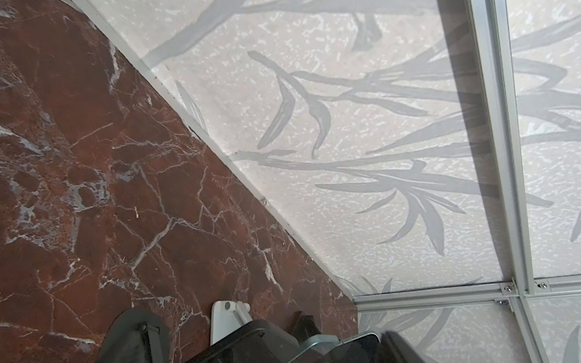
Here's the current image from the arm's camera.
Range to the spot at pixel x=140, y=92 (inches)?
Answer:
Its depth is about 16.1 in.
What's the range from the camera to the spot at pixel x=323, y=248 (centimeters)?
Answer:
Close to 80.6 cm.
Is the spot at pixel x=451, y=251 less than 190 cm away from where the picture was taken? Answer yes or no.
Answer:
yes
